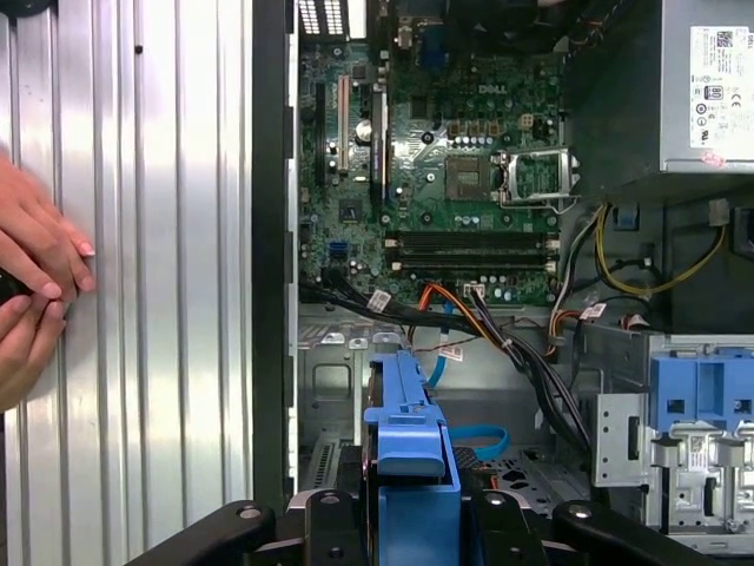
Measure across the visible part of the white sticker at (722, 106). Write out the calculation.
Real size ≈ 8.8 cm
Endpoints: (722, 27), (722, 165)
Size in pixels = 165 - 27 = 138 px
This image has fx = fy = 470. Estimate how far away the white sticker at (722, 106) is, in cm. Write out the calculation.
Distance = focal length × real size / size in pixels = 470 × 8.8 / 138 = 30.0 cm
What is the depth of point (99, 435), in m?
0.458
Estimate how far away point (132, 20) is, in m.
0.451
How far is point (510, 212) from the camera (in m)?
0.441
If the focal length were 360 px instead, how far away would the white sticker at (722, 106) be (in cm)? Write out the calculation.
Distance = focal length × real size / size in pixels = 360 × 8.8 / 138 = 23.0 cm
